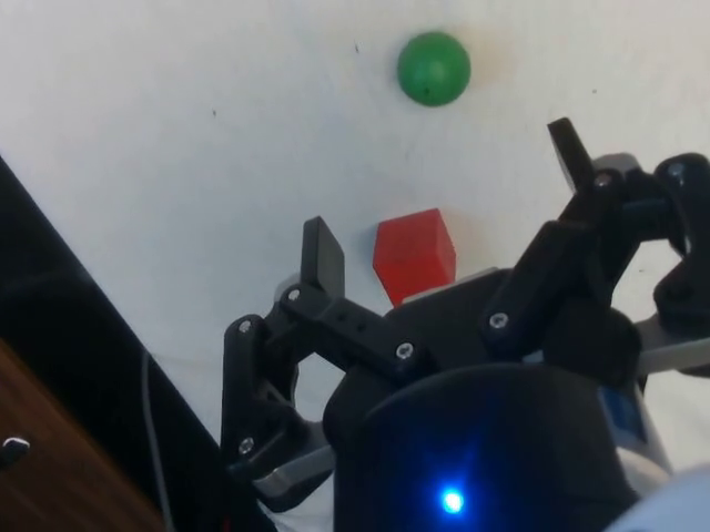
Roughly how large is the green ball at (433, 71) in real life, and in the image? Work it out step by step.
True span ≈ 4.1 cm
Opposite edges: (433, 32), (433, 105)
Apparent span = 105 − 32 = 73 px
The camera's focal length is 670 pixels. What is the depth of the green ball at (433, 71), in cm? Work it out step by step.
Depth = focal length × true span ÷ apparent span = 670 × 4.1 ÷ 73 = 37.6 cm
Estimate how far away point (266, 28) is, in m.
0.43
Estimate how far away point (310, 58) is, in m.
0.44
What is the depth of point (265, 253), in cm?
56.2
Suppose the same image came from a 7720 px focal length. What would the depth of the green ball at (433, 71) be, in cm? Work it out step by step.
Depth = focal length × true span ÷ apparent span = 7720 × 4.1 ÷ 73 = 433.6 cm
